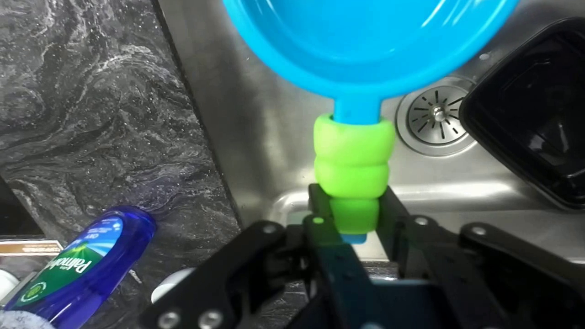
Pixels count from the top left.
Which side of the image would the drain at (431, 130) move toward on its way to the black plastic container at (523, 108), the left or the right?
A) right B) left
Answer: A) right
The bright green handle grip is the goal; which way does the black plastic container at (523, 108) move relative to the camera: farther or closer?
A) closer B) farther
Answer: A) closer
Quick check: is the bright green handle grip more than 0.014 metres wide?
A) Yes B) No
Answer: A) Yes
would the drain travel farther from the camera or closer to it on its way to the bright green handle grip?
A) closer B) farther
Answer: A) closer
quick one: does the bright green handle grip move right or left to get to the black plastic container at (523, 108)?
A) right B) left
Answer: A) right
